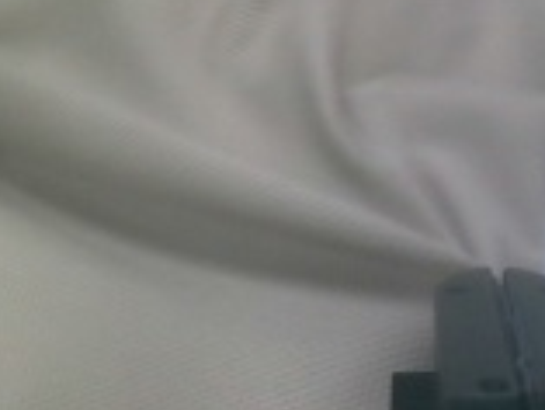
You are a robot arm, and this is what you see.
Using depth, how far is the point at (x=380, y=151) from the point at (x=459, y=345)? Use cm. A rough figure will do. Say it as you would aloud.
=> six centimetres
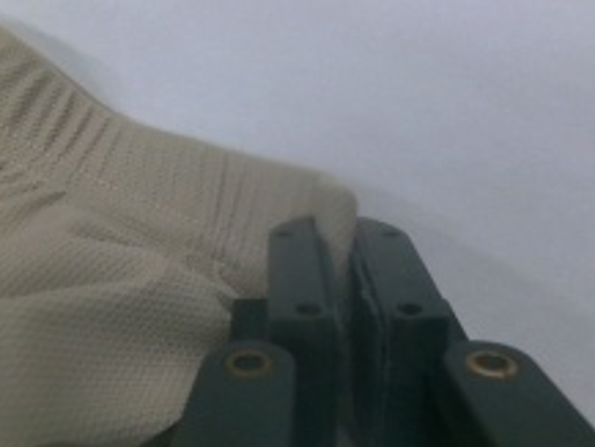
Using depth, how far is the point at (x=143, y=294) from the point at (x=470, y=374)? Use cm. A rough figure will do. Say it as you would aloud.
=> five centimetres
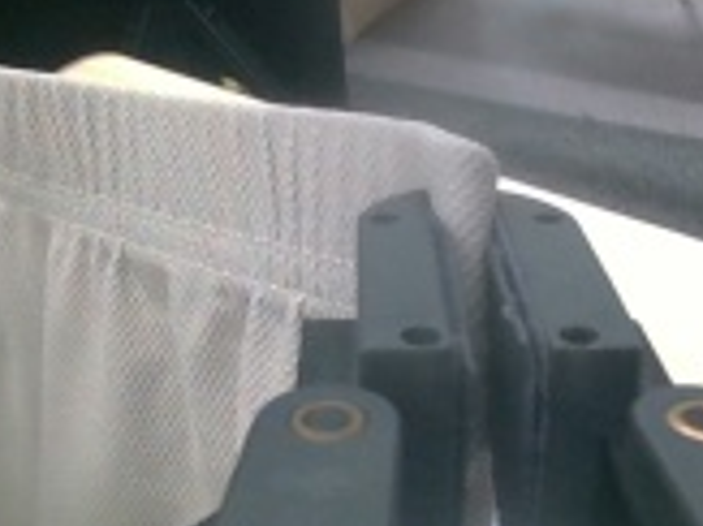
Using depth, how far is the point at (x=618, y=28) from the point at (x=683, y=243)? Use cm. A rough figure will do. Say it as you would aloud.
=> one hundred thirty-seven centimetres
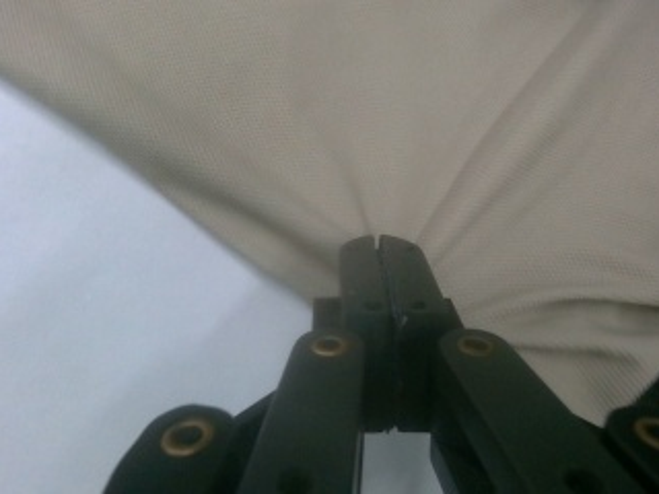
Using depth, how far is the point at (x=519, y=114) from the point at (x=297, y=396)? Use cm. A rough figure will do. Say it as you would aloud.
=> eleven centimetres
